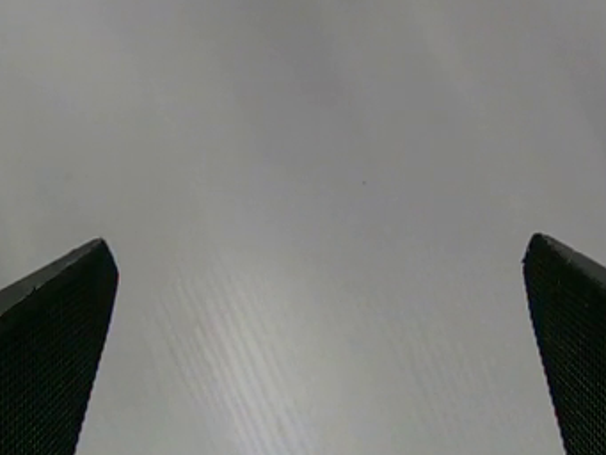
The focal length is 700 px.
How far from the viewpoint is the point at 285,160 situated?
1.122 ft

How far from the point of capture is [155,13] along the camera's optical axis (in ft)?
1.07

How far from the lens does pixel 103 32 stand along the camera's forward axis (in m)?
0.31

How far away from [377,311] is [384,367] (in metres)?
0.03

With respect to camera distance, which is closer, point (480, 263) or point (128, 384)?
point (128, 384)

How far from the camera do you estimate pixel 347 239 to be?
1.146 ft

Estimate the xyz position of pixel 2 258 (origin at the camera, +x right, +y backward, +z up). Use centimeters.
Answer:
(-11.8, -27.8, -1.2)

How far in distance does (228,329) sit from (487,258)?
158 millimetres

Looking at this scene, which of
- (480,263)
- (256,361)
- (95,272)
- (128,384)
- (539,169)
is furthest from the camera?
(539,169)

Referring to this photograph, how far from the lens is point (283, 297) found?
1.075 ft

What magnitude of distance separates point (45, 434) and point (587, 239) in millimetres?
379

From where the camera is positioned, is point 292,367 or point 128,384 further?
point 292,367

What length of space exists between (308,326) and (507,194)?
153mm

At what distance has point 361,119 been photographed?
367mm

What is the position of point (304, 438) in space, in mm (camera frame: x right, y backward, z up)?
(1, -320, -94)

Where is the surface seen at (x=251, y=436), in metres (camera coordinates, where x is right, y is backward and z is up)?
(-0.022, -0.309, -0.090)

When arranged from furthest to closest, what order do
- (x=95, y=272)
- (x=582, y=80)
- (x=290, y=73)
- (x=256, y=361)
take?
(x=582, y=80)
(x=290, y=73)
(x=256, y=361)
(x=95, y=272)

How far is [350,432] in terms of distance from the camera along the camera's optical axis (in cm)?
33.1

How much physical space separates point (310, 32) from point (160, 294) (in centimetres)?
15.9

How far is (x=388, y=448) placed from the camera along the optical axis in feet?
1.11

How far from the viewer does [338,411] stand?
330mm

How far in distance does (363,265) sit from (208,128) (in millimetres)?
102
